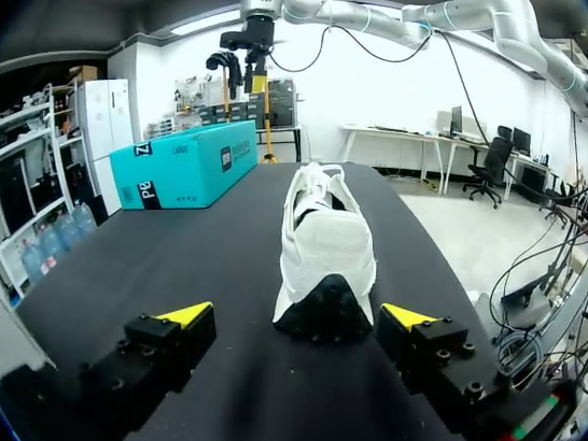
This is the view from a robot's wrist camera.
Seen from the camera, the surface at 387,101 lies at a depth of 2.7 metres.
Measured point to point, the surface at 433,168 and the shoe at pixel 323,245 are 3.8 metres apart.
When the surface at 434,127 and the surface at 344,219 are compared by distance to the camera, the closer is the surface at 344,219.
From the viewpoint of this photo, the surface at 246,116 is 2.6 metres away.
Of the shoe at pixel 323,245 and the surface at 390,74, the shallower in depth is the shoe at pixel 323,245.
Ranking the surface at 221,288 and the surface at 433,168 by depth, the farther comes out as the surface at 433,168.
